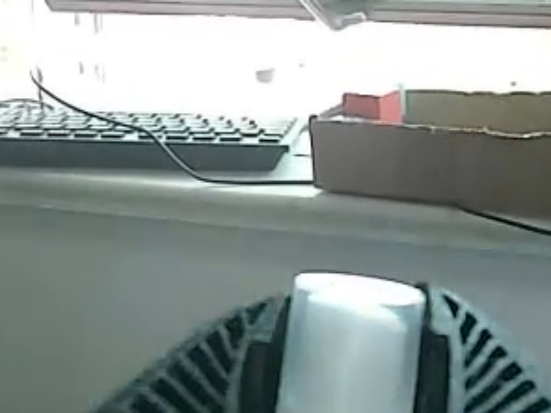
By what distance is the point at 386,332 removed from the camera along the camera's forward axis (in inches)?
4.78

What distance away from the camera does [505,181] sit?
51.2 centimetres

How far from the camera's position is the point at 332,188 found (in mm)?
558

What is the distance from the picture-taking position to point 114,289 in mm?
676

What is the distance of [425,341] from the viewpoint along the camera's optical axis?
0.12 meters

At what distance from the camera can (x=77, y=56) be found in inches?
44.63

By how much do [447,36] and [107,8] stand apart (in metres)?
0.43

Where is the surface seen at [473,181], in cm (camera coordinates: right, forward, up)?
(12.5, 51.9, 1.5)

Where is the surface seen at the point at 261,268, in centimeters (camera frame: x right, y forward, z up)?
(-1.0, 62.4, -4.6)

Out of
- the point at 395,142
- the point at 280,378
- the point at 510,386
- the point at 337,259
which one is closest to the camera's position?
the point at 510,386

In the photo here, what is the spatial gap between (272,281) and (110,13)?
22.77 inches

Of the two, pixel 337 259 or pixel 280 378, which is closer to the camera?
pixel 280 378

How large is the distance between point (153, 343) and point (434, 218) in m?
0.26

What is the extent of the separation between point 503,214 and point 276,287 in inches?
7.29

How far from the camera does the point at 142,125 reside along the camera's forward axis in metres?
0.64

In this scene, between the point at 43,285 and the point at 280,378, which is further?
the point at 43,285

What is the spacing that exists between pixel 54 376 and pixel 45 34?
22.30 inches

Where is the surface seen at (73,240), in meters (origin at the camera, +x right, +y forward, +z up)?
(-0.154, 0.677, -0.026)

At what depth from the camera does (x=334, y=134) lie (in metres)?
0.54

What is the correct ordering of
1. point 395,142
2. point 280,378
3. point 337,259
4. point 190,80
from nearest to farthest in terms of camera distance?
point 280,378 < point 395,142 < point 337,259 < point 190,80

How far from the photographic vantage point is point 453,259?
56.6 centimetres

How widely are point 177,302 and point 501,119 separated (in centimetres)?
28.6

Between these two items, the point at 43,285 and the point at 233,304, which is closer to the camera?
the point at 233,304
